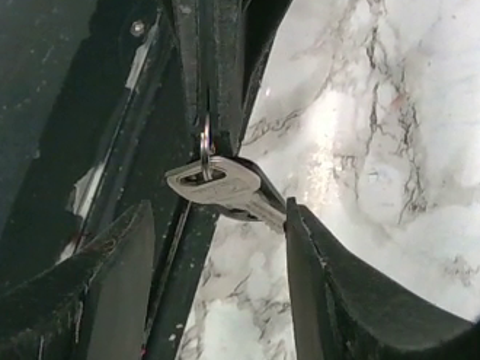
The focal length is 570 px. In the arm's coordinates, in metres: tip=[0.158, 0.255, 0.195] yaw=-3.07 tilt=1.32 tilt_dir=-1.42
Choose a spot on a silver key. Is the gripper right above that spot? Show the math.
Silver key: at (236, 188)
Spot straight below the gripper: (328, 318)
Offset right in the picture ≈ 0.002 m
Offset up in the picture ≈ 0.011 m
Picture right, in the arm's axes = (cos(yaw), sin(yaw)) = (cos(-3.07), sin(-3.07)) = (-0.997, -0.072)
Picture up, in the arm's axes = (-sin(yaw), cos(yaw)) = (0.072, -0.997)
Move = offset right * picture right + offset up * picture up = 0.002 * (-0.997, -0.072) + 0.011 * (0.072, -0.997) = (-0.001, -0.011) m
New position = tip + move = (0.158, 0.255) + (-0.001, -0.011) = (0.157, 0.244) m
Length of the move = sqrt((-0.001)^2 + (-0.011)^2) = 0.011 m
Lined up (within 0.02 m)? 0.011 < 0.02, so yes
